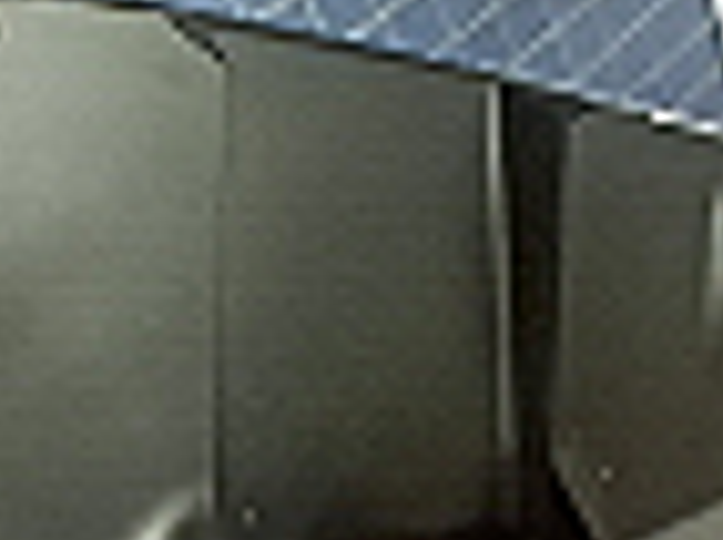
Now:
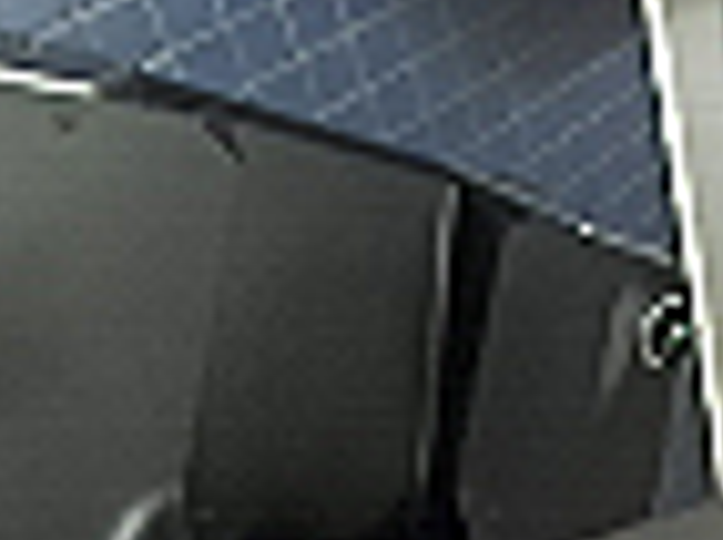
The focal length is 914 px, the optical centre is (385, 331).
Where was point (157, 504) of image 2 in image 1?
[182, 508]
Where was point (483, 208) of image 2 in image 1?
[534, 110]
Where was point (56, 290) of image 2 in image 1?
[6, 247]
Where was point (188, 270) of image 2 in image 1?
[177, 207]
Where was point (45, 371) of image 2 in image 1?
[8, 354]
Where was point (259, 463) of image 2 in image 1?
[306, 446]
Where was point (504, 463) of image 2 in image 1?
[602, 412]
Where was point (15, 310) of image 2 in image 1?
out of view
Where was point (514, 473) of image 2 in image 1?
[616, 423]
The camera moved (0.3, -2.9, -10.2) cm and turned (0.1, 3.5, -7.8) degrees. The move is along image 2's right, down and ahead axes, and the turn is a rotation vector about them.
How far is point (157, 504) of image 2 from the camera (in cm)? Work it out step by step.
In image 1: (182, 508)
Lens distortion: small
Without the rotation = (182, 508) rotated by (-0.1, -3.5, 7.8) degrees = (100, 479)
Shift in x = 100 - 157 = -57 px
Pixels from centre = 100 - 385 = -285 px
Depth = (focal length × move right - pixels from centre × move ahead) / shift = (914 × 0.3 - (-285) × (-10.2)) / (-57) = (274.2 - 2907) / (-57) = -2632.8 / (-57) = 46.2 cm
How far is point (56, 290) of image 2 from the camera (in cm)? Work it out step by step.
In image 1: (6, 247)
Lens distortion: small
Without the rotation = (6, 247) rotated by (-0.1, -3.5, 7.8) degrees = (-46, 190)
Shift in x = -46 - 56 = -102 px
Pixels from centre = -46 - 385 = -431 px
Depth = (focal length × move right - pixels from centre × move ahead) / shift = (914 × 0.3 - (-431) × (-10.2)) / (-102) = (274.2 - 4396.2) / (-102) = -4122 / (-102) = 40.4 cm
